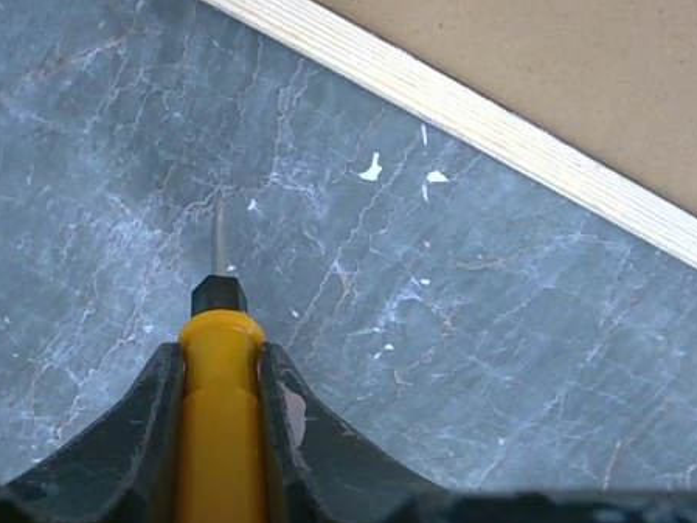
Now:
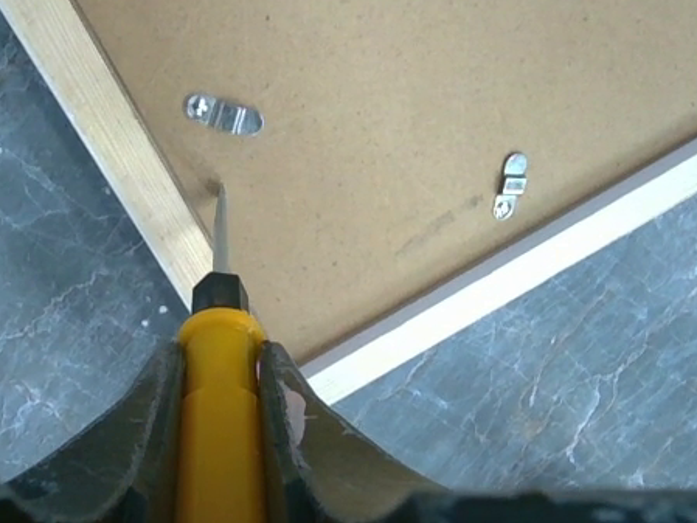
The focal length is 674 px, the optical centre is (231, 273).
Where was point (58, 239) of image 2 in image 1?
hidden
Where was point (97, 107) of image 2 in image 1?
hidden
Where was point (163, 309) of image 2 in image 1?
hidden
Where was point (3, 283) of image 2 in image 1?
hidden
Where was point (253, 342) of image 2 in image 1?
on the gripper
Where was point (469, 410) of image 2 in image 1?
hidden
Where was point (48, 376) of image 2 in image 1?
hidden
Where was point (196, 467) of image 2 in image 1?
on the gripper
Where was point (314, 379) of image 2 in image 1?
hidden
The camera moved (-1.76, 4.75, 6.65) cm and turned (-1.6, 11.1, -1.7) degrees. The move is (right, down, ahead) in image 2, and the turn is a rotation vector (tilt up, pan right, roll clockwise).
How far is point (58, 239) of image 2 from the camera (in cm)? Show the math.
In image 1: hidden, so can't triangulate
Depth: about 20.6 cm
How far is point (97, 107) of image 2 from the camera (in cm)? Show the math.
In image 1: hidden, so can't triangulate
Depth: about 17.4 cm
